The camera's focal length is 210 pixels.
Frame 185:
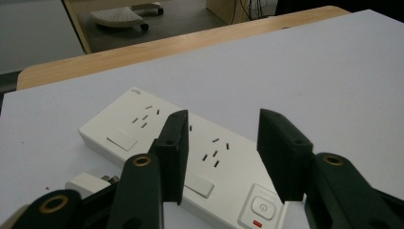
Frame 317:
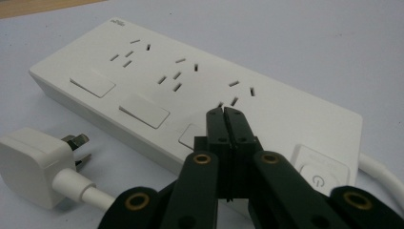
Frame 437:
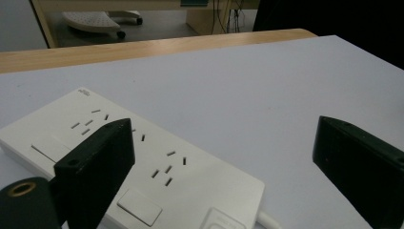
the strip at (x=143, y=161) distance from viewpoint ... 17.1cm
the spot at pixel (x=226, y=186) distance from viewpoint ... 16.7cm
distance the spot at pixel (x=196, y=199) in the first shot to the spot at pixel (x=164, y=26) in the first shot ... 176.2cm
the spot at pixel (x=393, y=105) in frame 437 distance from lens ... 34.9cm
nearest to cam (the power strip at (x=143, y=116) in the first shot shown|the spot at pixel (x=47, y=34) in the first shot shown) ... the power strip at (x=143, y=116) in the first shot shown
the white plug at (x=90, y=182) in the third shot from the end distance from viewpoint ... 16.7cm
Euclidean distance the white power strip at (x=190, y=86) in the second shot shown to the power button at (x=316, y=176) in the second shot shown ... 9.0cm
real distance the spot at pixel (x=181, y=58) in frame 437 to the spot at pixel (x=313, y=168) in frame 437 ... 25.3cm
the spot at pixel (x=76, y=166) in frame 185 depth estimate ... 21.5cm
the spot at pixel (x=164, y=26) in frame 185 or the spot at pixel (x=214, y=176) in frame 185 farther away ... the spot at pixel (x=164, y=26) in frame 185
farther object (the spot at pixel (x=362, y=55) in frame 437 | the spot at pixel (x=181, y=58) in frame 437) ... the spot at pixel (x=362, y=55) in frame 437
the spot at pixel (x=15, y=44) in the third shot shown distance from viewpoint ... 107.0cm
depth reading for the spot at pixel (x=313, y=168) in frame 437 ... 22.6cm
